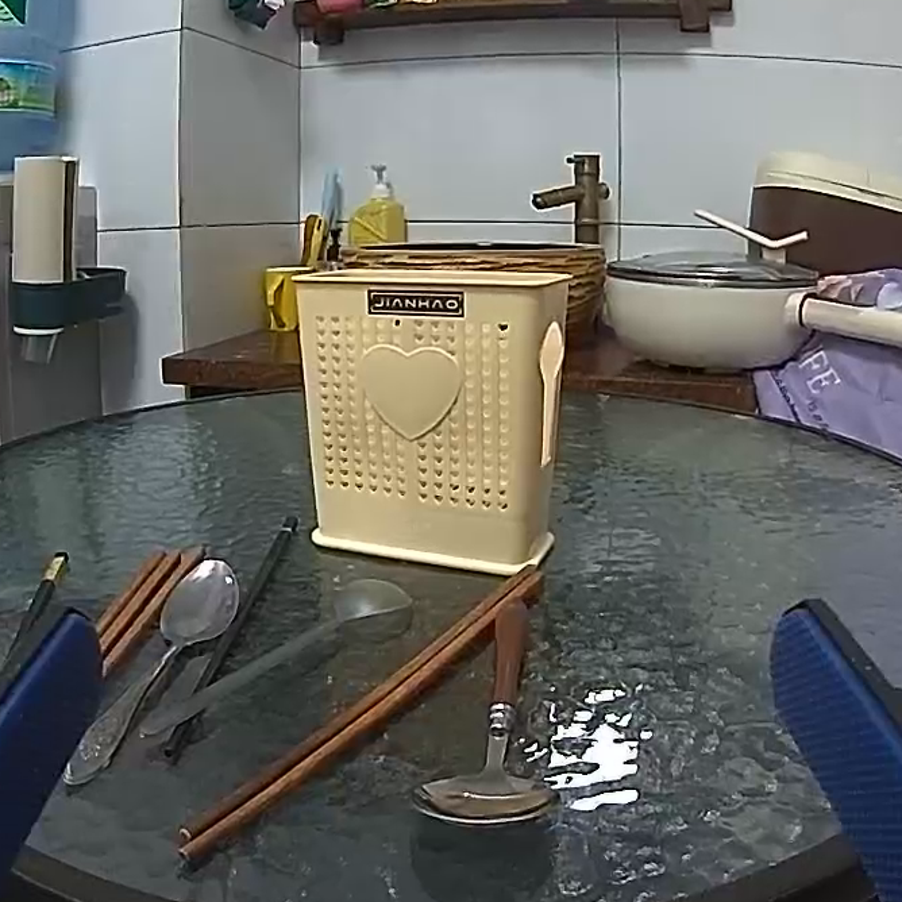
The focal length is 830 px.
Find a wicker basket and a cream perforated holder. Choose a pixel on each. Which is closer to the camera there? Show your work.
Wicker basket: at (592, 251), depth ≈ 113.9 cm
Cream perforated holder: at (427, 374), depth ≈ 42.7 cm
Depths: 42.7 < 113.9
Answer: cream perforated holder
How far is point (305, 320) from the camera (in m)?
0.449
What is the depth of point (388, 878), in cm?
21.3
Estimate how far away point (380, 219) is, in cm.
143.1
